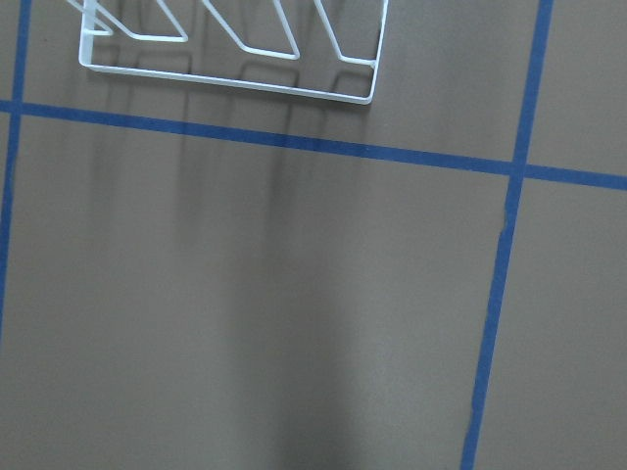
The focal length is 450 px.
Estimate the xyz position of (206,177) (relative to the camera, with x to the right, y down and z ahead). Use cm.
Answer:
(-8.5, -4.4, 35.5)

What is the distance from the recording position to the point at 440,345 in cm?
34.3

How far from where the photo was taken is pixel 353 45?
0.335m

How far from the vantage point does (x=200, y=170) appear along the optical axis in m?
0.355

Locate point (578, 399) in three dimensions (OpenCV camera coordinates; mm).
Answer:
(195, 122, 333)

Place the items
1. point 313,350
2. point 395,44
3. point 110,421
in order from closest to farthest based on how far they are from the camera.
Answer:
point 395,44, point 313,350, point 110,421

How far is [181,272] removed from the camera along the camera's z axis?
14.28 inches

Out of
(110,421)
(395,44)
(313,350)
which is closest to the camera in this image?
(395,44)

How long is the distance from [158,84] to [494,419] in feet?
1.194

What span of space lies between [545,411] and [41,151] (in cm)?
44.4

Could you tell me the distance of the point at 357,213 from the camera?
344mm

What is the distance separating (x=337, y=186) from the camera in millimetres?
344

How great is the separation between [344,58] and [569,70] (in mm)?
160

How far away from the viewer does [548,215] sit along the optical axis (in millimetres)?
328

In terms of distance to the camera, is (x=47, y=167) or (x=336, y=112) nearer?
(x=336, y=112)

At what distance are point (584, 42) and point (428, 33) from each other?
108 millimetres

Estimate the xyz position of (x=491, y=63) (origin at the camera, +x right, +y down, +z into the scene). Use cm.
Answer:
(12.7, -12.3, 32.6)

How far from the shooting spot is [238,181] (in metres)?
0.352

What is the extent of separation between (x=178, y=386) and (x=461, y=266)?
24.4 cm

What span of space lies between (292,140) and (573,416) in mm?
294

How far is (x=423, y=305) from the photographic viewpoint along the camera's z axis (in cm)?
34.2

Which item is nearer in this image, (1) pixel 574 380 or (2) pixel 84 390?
(1) pixel 574 380

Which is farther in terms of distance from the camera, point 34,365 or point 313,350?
point 34,365
